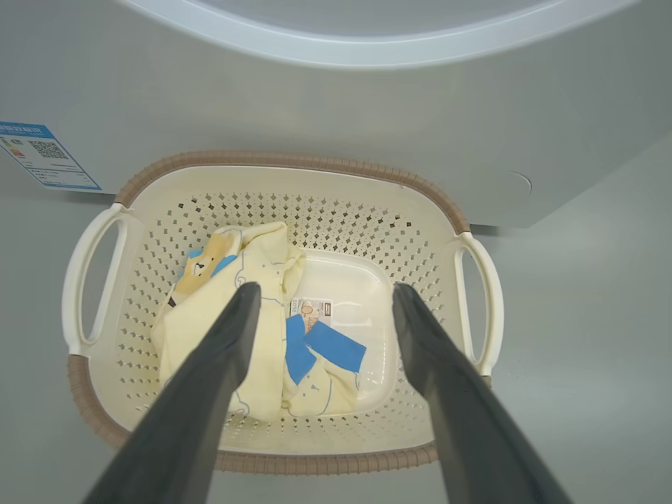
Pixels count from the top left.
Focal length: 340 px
Work out how far the blue sticker at (x=38, y=153) is from the clothes at (x=271, y=341).
271 millimetres
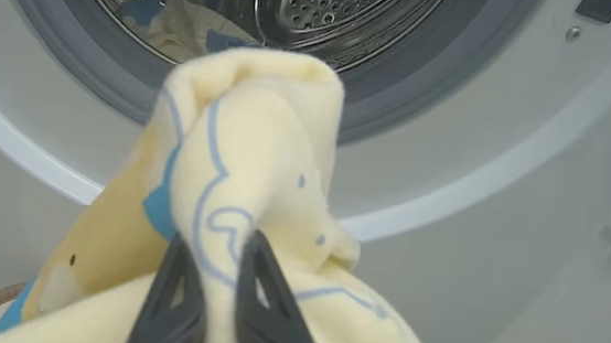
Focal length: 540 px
Work out how far the spot at pixel (x=437, y=137) is from the washing machine at (x=506, y=145).
46 millimetres
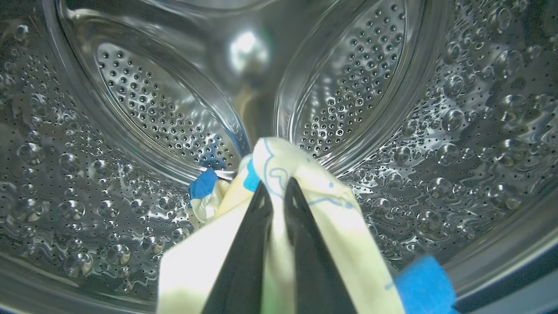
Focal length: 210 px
Work out how far the spot at pixel (x=165, y=27) is from the spot at pixel (x=338, y=78).
238 millimetres
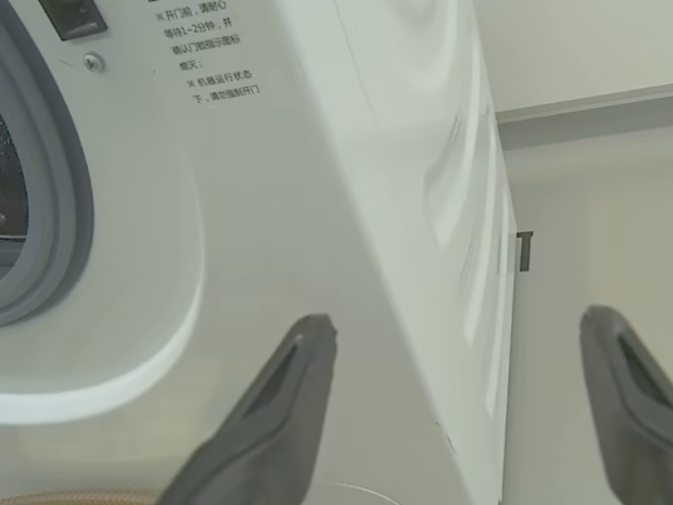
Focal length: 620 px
Work out how far the spot at pixel (x=418, y=410) is from the machine at (x=312, y=52).
225 millimetres
